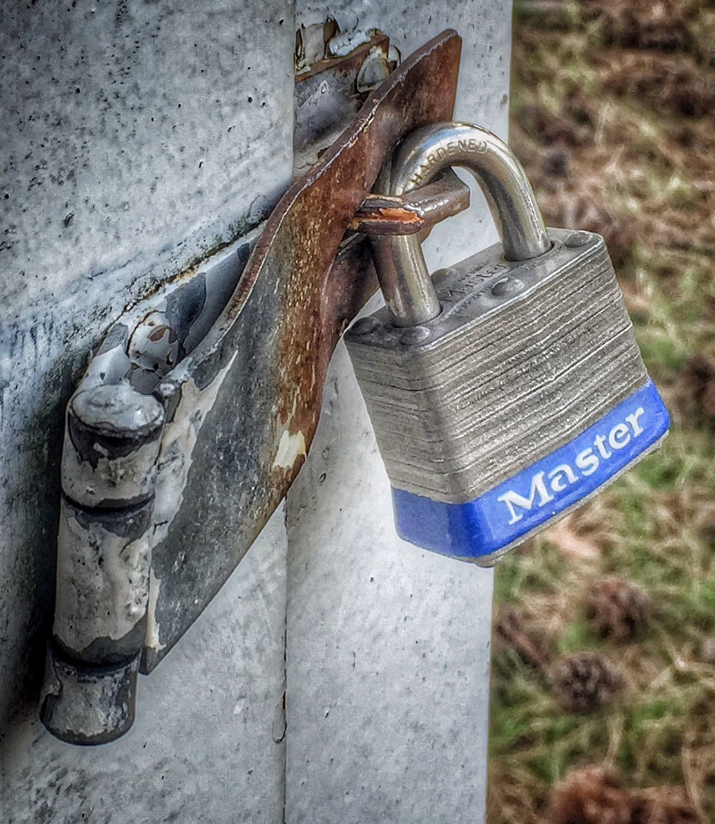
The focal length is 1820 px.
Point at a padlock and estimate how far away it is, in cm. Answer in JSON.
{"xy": [497, 367], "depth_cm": 26.8}
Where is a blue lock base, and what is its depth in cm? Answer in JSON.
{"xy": [536, 487], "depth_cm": 27.3}
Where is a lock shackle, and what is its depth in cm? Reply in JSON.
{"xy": [497, 194], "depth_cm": 27.8}
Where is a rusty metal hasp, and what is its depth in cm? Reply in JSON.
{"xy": [219, 402], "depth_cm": 23.7}
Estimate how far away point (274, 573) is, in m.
0.276
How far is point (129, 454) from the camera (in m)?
0.216
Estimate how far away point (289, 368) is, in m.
0.253
